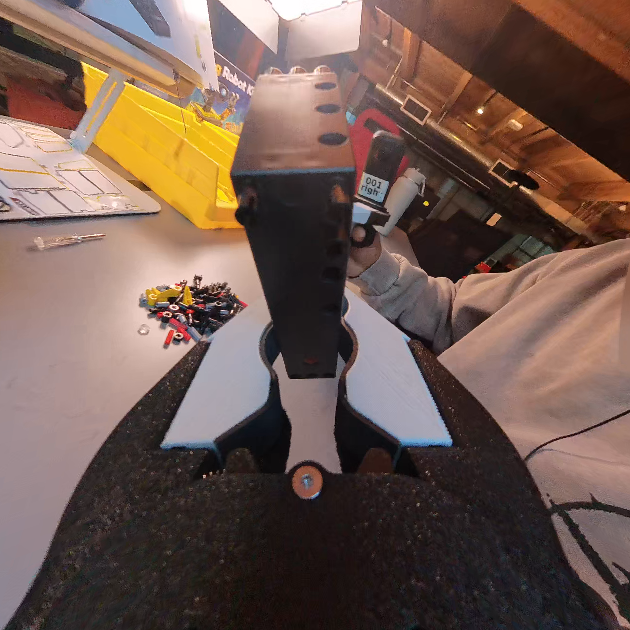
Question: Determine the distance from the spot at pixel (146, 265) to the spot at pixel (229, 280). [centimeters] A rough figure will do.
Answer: 9 centimeters

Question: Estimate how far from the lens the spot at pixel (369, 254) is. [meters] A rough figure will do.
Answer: 0.39 meters

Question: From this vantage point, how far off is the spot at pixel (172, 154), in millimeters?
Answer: 381 millimeters

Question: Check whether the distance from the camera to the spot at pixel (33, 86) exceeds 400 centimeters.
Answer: no

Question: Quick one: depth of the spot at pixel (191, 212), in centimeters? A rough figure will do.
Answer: 41 centimeters

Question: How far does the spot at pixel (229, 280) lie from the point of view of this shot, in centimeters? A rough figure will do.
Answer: 35 centimeters

